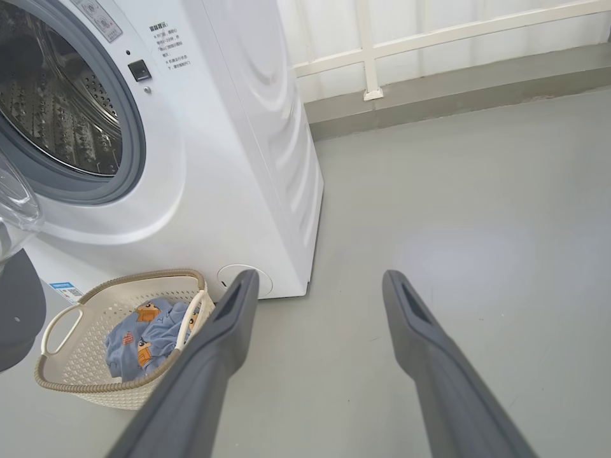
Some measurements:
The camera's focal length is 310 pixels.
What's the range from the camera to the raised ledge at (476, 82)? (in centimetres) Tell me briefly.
About 100.4 centimetres.

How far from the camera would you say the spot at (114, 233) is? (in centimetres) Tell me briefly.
Roughly 55.6 centimetres from the viewpoint.

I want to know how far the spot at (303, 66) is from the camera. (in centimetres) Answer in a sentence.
The camera is 105.8 centimetres from the spot at (303, 66).

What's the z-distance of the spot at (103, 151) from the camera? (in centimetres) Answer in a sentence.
The depth is 56.2 centimetres.

